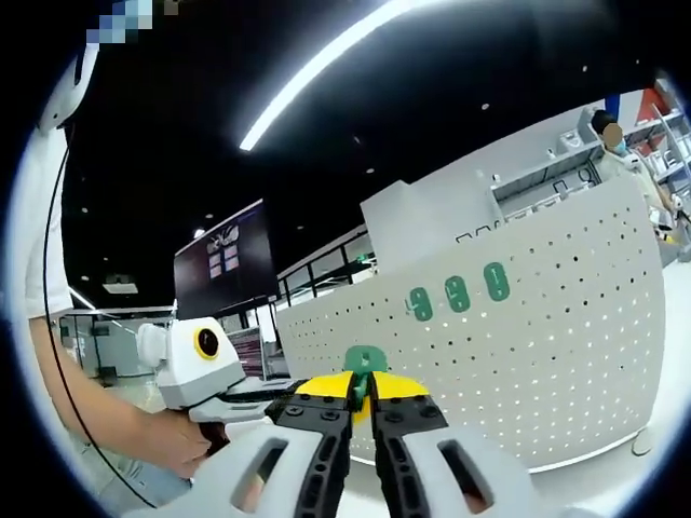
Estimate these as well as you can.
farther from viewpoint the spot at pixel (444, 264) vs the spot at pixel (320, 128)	the spot at pixel (320, 128)
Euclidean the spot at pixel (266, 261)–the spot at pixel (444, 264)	56 cm
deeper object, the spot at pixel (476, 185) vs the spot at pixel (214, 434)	the spot at pixel (476, 185)
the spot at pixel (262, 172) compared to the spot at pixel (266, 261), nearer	the spot at pixel (266, 261)
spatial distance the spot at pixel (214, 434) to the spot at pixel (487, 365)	29 cm
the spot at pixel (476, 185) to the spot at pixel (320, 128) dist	191 cm
